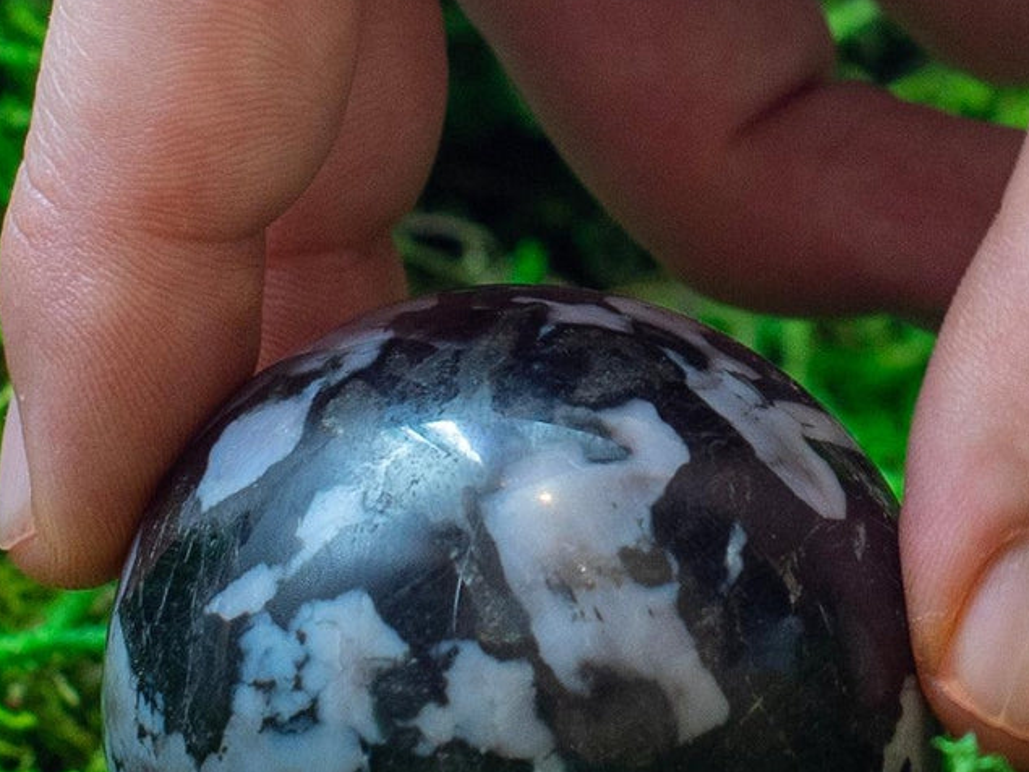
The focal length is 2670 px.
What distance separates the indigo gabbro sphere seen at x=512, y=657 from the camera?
around 6 in
